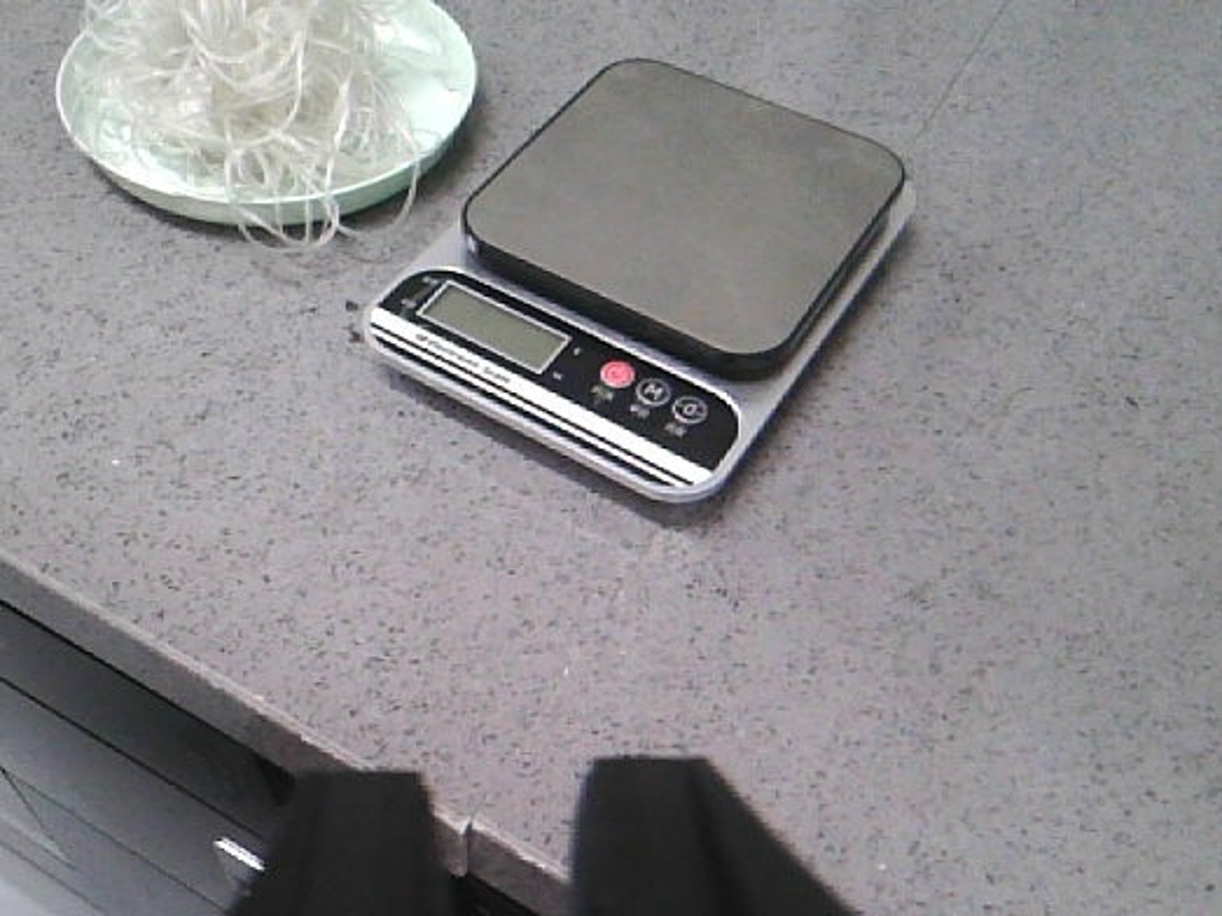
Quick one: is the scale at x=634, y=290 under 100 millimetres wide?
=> Nope.
